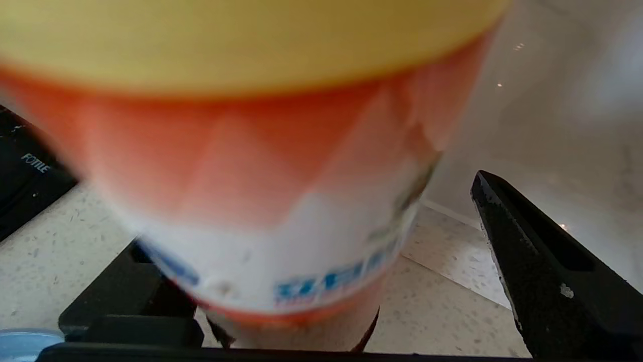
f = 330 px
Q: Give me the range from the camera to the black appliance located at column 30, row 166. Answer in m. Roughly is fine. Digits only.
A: 0.25
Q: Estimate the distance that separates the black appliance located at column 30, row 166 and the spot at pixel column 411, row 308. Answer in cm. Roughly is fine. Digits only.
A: 30
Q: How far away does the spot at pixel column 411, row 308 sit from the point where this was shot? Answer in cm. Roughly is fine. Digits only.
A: 20
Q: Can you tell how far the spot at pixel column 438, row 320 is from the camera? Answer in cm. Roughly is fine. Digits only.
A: 19
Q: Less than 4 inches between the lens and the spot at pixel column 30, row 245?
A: No
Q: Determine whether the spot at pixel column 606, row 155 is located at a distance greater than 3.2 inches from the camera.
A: Yes
